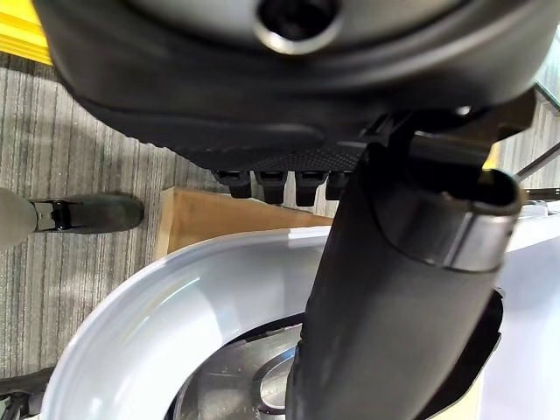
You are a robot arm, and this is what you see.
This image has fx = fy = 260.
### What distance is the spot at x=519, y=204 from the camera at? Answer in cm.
6.1 centimetres

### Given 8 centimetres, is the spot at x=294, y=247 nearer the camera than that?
No

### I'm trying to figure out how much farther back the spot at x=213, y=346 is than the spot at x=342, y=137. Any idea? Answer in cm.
6.8 centimetres

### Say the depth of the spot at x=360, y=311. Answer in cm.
7.7 centimetres

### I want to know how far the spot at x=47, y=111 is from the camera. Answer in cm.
42.8 centimetres

